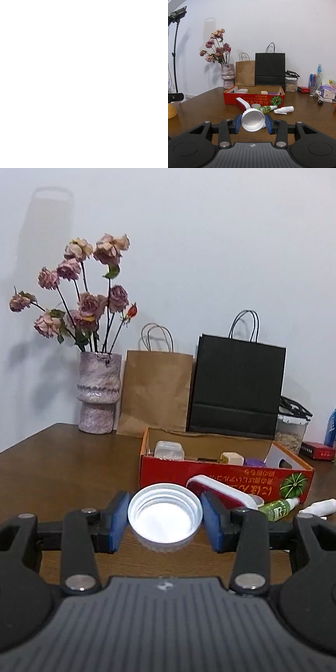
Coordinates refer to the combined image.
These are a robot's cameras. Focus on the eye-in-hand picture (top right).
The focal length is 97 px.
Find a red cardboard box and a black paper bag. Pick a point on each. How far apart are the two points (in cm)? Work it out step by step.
Red cardboard box: at (253, 99), depth ≈ 49.4 cm
Black paper bag: at (270, 69), depth ≈ 76.2 cm
Difference across the image ≈ 26.3 cm
Depth difference = 76.2 - 49.4 = 26.8 cm
Straight-line distance = √(difference across the image² + depth difference²) = √(26.3² + 26.8²) = 37.5 cm
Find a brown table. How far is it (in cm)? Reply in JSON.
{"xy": [201, 111], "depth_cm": 44.7}
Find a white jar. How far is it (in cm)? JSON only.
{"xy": [253, 120], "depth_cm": 14.5}
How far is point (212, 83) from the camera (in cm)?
107.7
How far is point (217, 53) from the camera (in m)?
0.735
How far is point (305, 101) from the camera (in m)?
0.555
